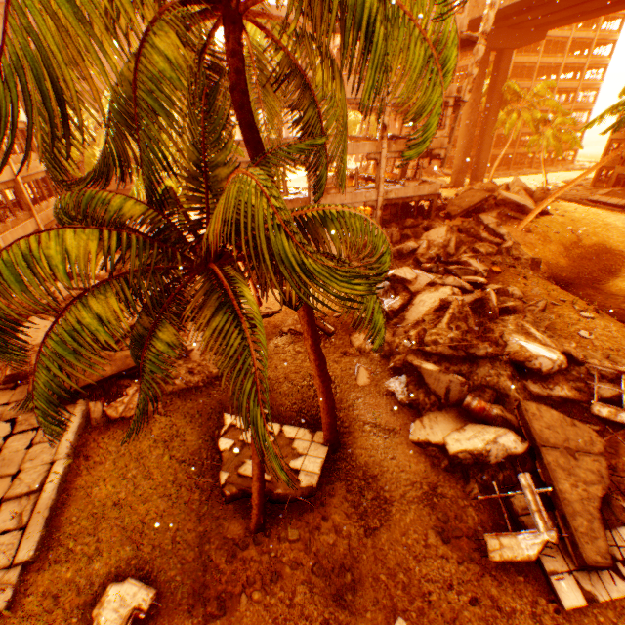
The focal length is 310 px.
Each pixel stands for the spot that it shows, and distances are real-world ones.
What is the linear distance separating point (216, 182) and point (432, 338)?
10.5 meters

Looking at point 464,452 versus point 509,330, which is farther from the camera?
point 509,330

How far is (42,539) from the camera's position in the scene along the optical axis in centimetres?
719

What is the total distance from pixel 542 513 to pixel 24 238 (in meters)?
9.84

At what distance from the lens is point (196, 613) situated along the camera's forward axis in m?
6.60

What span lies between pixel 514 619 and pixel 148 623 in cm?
753

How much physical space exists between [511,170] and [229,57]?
2532 inches

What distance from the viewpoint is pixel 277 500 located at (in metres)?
7.88

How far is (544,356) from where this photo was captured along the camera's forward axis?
34.0 feet

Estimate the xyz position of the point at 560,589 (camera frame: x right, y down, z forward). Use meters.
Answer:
(5.24, 5.86, 6.61)

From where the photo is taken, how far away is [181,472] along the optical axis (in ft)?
29.0

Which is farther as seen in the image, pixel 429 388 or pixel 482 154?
pixel 482 154

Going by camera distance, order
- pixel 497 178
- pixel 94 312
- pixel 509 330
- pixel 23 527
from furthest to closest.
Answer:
pixel 497 178
pixel 509 330
pixel 23 527
pixel 94 312

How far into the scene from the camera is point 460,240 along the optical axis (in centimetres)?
1977

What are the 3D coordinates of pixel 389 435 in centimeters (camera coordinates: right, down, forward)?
(242, 386, 985)

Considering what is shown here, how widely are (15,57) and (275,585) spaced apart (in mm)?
9132

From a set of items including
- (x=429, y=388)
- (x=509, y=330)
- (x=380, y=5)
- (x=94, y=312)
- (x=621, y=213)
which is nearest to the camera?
(x=380, y=5)

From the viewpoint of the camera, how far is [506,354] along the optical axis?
10.5m

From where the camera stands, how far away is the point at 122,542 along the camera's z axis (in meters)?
7.24

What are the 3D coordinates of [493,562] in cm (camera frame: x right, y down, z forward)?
(417, 574, 719)

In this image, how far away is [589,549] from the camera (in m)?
6.77

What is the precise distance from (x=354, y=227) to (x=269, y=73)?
414 cm

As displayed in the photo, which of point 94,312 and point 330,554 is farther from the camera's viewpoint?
point 330,554
